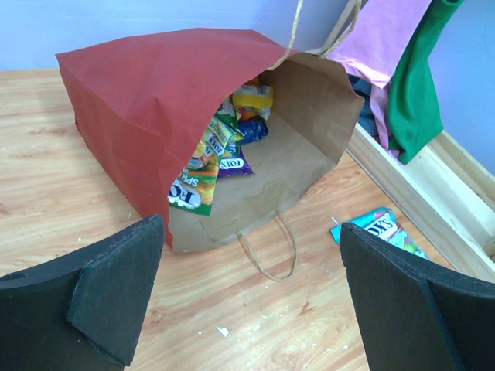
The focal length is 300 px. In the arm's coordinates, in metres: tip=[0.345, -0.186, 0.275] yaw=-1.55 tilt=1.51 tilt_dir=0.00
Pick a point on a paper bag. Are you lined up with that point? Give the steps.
Paper bag: pixel (147, 93)
Spot straight below the gripper: (187, 328)
Gap right in the picture ≈ -0.084 m
Gap up in the picture ≈ 0.161 m
Picture right, in the arm's axes = (cos(yaw), sin(yaw)) = (cos(-1.55), sin(-1.55)) = (0.021, -1.000)
Picture up, in the arm's axes = (-sin(yaw), cos(yaw)) = (1.000, 0.021)
Move = gap right · picture right + gap up · picture up = -0.084 · (0.021, -1.000) + 0.161 · (1.000, 0.021) = (0.159, 0.087) m
New position = tip + move = (0.345, -0.186) + (0.159, 0.087) = (0.504, -0.099) m
Length of the move = √(0.159² + 0.087²) = 0.181 m
Lined up (within 0.02 m)? 0.181 ≥ 0.02, so no
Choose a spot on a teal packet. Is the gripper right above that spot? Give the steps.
Teal packet: pixel (380, 222)
Spot straight below the gripper: (187, 328)
Gap right in the picture ≈ 0.294 m
Gap up in the picture ≈ 0.184 m
Picture right, in the arm's axes = (cos(yaw), sin(yaw)) = (cos(-1.55), sin(-1.55)) = (0.021, -1.000)
Picture up, in the arm's axes = (-sin(yaw), cos(yaw)) = (1.000, 0.021)
Move = gap right · picture right + gap up · picture up = 0.294 · (0.021, -1.000) + 0.184 · (1.000, 0.021) = (0.190, -0.290) m
New position = tip + move = (0.345, -0.186) + (0.190, -0.290) = (0.535, -0.476) m
Length of the move = √(0.190² + (-0.290)²) = 0.347 m
Lined up (within 0.02 m)? 0.347 ≥ 0.02, so no
